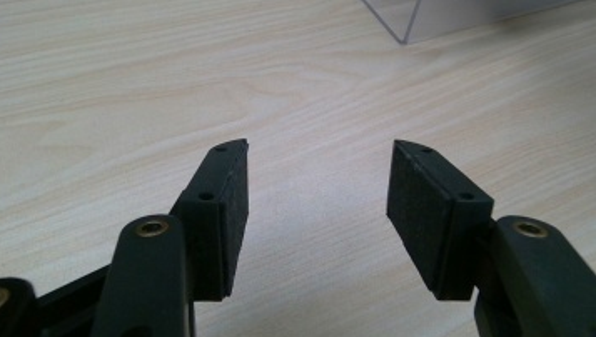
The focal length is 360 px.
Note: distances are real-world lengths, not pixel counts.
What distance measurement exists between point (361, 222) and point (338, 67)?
97 mm

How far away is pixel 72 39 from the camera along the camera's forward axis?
20.8cm

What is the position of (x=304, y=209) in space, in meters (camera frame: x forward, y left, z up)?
(0.156, -0.003, -0.018)

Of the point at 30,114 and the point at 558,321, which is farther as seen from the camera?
the point at 30,114

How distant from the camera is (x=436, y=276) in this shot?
83mm

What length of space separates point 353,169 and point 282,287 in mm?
64

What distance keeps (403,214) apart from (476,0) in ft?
0.573

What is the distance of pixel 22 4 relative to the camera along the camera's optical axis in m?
0.222

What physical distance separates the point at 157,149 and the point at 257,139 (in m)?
0.047

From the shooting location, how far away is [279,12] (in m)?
0.233

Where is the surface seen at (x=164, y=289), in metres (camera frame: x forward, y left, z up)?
(0.057, 0.021, -0.019)

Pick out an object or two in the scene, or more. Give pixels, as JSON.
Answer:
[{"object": "clear stand", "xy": [408, 9]}]

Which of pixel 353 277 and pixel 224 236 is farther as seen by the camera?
pixel 353 277

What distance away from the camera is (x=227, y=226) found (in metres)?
0.080

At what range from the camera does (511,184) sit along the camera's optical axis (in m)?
0.170

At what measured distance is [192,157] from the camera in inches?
6.60

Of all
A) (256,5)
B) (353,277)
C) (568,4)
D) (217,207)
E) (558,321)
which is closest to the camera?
(558,321)

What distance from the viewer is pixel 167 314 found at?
0.052 m
